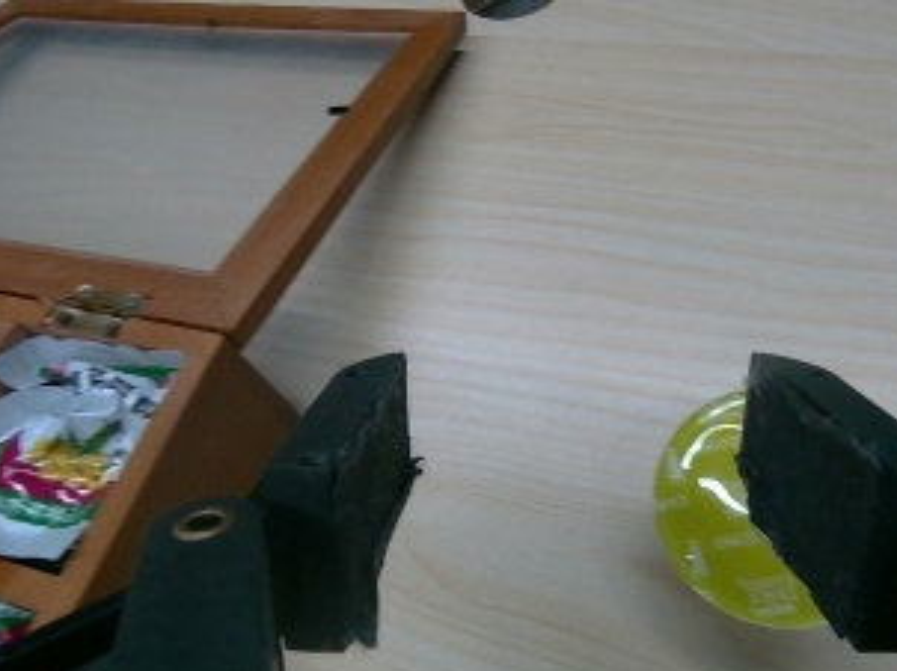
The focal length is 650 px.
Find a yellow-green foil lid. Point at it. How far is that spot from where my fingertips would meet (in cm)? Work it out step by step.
Where the fingertips would meet: pixel (572, 405), depth ≈ 11.2 cm
Yellow-green foil lid: pixel (726, 559), depth ≈ 13.6 cm
Forward = object depth − fingertip depth = 13.6 − 11.2 = 2.4 cm
Right of the fingertips ≈ 3.5 cm
Down from the fingertips ≈ 3.5 cm
Distance = √(forward² + right² + down²) = √(2.4² + 3.5² + 3.5²) = 5.5 cm
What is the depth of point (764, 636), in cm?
16.0
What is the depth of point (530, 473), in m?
0.190
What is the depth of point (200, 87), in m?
0.304
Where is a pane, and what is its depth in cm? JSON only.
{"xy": [108, 141], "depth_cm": 29.2}
